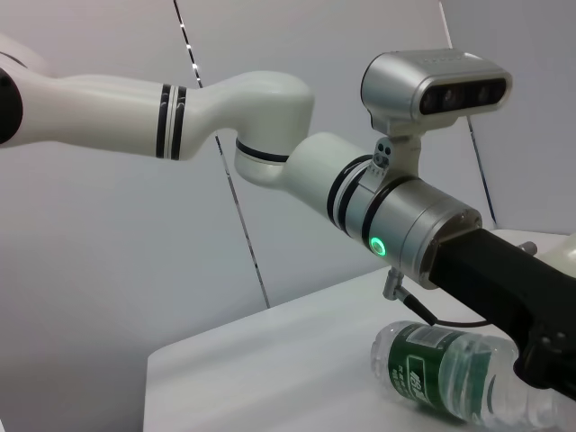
<question>Between the point at (185,63) and the point at (467,397), how far is it in cm? Answer in a sentence.</question>
<answer>The straight-line distance between the point at (467,397) and the point at (185,63) is 62.7 cm.</answer>
<question>Say the depth of the point at (373,43). Give it in cm. Answer in a sentence.</question>
<answer>The estimated depth of the point at (373,43) from the camera is 85.4 cm.</answer>
<question>the point at (321,393) further than 70 cm from cam</question>
<answer>Nope</answer>
<question>Give the depth of the point at (78,313) relative to the camera. Give it in cm. Answer in a sentence.</question>
<answer>The depth of the point at (78,313) is 79.0 cm.</answer>
